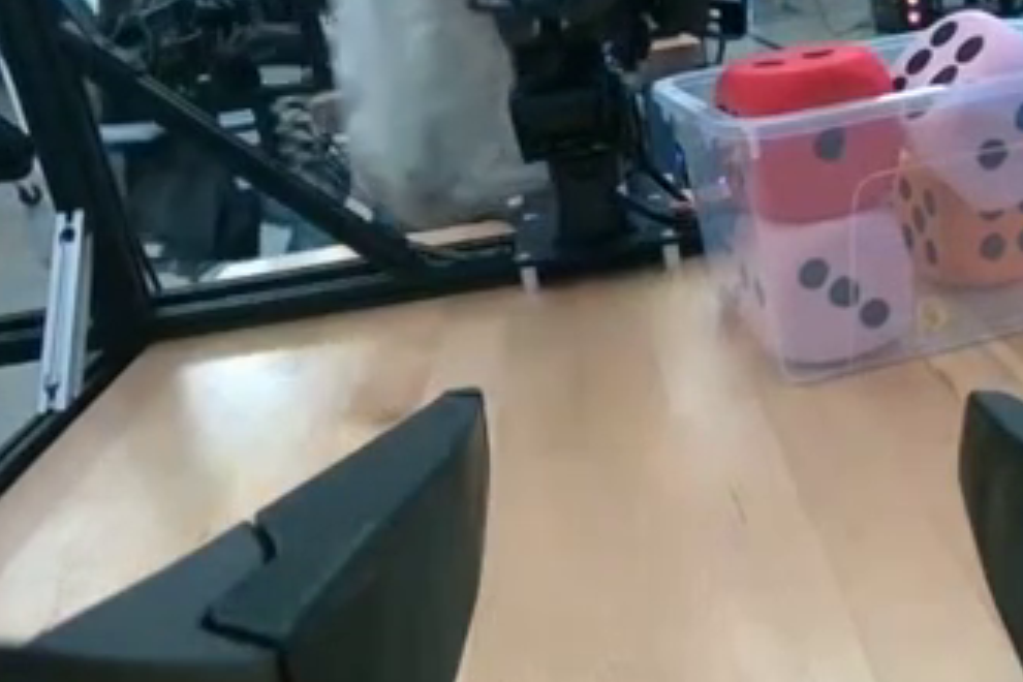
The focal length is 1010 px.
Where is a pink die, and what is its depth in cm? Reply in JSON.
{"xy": [823, 271], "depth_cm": 53.1}
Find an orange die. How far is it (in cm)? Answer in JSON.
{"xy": [981, 249], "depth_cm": 53.8}
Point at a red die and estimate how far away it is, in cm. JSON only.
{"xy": [816, 175], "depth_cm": 50.1}
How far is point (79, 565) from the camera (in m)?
0.472
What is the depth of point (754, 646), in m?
0.355
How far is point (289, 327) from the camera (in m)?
0.752
